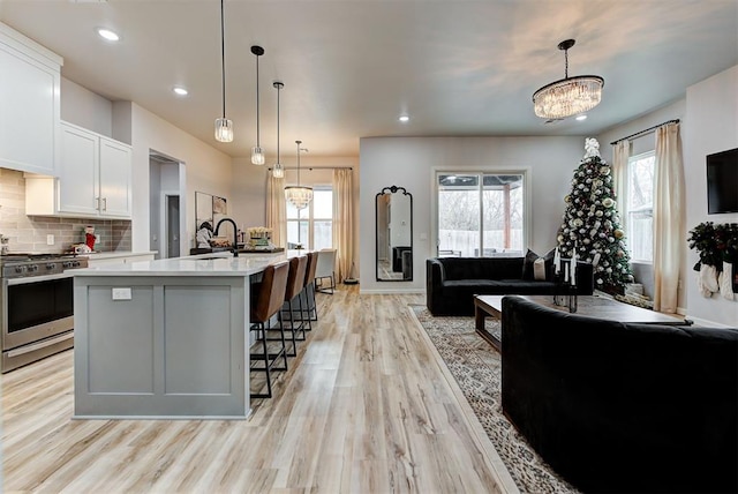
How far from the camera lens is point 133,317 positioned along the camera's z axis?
2.12 meters

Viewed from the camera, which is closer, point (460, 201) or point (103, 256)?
point (103, 256)

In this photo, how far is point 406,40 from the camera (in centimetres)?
323

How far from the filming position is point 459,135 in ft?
21.4

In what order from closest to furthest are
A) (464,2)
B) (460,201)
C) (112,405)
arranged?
(112,405)
(464,2)
(460,201)

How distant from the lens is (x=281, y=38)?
3.19 meters

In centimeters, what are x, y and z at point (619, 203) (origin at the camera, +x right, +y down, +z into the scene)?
(439, -76, 578)

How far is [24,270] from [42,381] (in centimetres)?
100

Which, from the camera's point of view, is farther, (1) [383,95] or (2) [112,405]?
(1) [383,95]

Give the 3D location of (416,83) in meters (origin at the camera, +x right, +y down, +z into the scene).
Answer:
(0.61, -2.07, 4.19)

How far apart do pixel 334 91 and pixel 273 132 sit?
218cm

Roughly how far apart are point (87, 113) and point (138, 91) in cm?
71

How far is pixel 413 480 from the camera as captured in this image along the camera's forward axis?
157 cm

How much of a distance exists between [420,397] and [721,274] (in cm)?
412

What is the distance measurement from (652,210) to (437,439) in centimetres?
560

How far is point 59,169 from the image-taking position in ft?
11.6

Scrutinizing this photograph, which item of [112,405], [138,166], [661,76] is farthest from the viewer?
[138,166]

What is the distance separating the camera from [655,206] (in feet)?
16.2

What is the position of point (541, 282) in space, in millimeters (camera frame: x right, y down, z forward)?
(2515, 513, 4816)

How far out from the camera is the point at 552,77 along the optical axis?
13.3 ft

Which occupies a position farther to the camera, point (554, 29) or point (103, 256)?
point (103, 256)

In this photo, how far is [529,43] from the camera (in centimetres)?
330

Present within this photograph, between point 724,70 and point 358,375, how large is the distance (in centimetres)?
544
